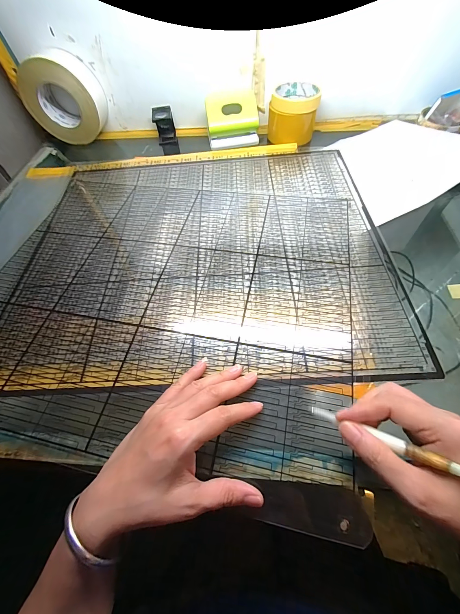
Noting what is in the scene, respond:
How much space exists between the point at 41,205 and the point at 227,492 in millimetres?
538

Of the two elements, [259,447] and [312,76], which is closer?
[259,447]

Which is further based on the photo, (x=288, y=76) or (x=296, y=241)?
(x=288, y=76)

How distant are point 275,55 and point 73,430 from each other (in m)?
0.673

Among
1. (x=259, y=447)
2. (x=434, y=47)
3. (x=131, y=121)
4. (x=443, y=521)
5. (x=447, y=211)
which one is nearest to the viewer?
(x=443, y=521)

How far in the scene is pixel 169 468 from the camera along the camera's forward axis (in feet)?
0.634

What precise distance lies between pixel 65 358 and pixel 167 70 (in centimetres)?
57.9

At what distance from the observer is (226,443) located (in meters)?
0.239

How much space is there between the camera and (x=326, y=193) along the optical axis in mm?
422

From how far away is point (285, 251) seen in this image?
358 millimetres

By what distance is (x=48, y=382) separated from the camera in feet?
0.931

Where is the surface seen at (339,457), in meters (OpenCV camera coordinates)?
(0.097, 0.134, 0.229)

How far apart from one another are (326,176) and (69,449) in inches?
20.80

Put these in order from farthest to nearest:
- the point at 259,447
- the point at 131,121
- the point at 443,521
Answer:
1. the point at 131,121
2. the point at 259,447
3. the point at 443,521

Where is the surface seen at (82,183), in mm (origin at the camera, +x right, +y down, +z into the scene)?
(-281, -234, 487)

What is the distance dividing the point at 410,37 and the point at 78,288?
701mm

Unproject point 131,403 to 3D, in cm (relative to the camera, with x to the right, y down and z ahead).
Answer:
(-10.2, 9.9, 26.5)

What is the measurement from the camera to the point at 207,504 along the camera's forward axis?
19.9 centimetres

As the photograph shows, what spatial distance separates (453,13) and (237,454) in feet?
2.429

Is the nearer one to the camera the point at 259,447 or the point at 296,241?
the point at 259,447

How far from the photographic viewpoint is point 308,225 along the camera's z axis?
1.260 feet

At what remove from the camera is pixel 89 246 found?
395mm

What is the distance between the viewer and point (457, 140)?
0.444 meters
